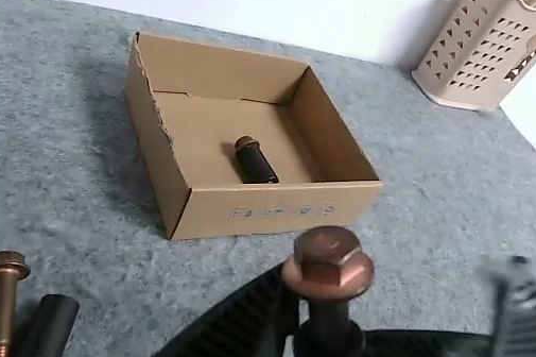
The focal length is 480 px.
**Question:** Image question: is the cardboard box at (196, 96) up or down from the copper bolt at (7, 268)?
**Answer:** Up.

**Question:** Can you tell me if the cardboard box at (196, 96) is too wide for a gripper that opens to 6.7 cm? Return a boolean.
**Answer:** True

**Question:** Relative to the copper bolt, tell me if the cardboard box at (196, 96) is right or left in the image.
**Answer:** Right.

